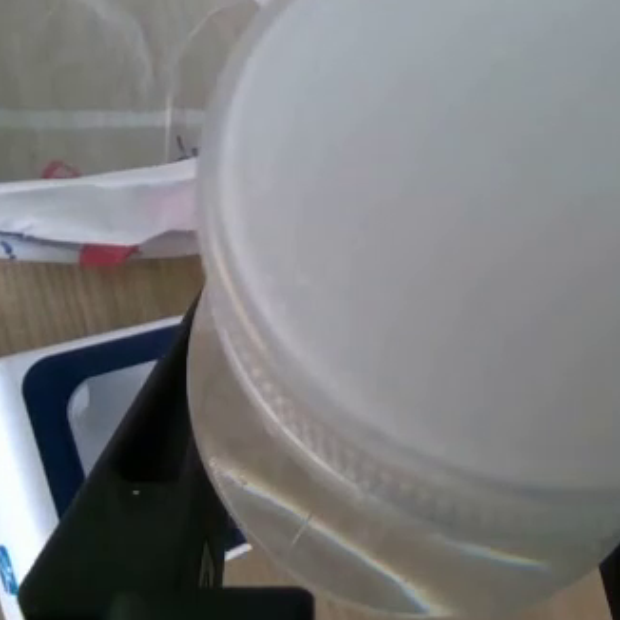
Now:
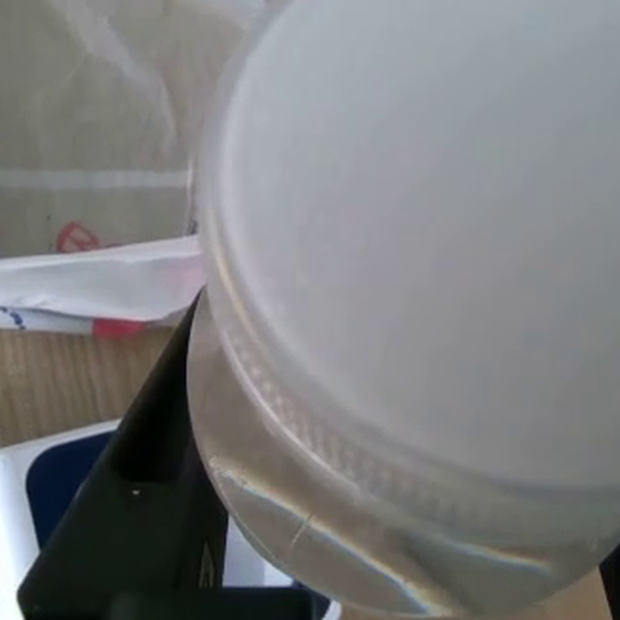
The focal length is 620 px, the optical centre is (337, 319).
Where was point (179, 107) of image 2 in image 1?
[155, 49]
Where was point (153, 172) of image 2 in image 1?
[131, 112]
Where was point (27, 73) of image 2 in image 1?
[4, 15]
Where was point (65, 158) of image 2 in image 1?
[46, 99]
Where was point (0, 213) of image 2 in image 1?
out of view
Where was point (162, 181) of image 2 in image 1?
[141, 121]
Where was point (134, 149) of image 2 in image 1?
[112, 90]
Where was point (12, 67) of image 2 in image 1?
out of view
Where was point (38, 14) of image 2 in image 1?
out of view
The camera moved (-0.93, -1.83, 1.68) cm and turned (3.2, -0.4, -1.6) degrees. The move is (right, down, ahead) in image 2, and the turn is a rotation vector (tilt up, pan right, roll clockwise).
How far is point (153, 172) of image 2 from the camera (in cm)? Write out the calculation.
Same point in image 1: (131, 112)
Lens distortion: small
Without the rotation = (131, 112) rotated by (-3.2, 0.4, 1.6) degrees = (145, 145)
Disparity in y = 145 − 172 = -27 px
Pixels from centre = 145 − 319 = -174 px
Depth = (focal length × move down − pixels from centre × move ahead) / disparity = (620 × (-1.83) − (-174) × 1.68) / (-27) = (-1134.6 − (-292.32)) / (-27) = -842.28 / (-27) = 31.2 cm
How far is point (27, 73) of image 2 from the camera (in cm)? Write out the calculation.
Same point in image 1: (4, 15)
Lens distortion: small
Without the rotation = (4, 15) rotated by (-3.2, 0.4, 1.6) degrees = (26, 49)
Disparity in y = 49 − 73 = -24 px
Pixels from centre = 49 − 319 = -270 px
Depth = (focal length × move down − pixels from centre × move ahead) / disparity = (620 × (-1.83) − (-270) × 1.68) / (-24) = (-1134.6 − (-453.6)) / (-24) = -681 / (-24) = 28.4 cm
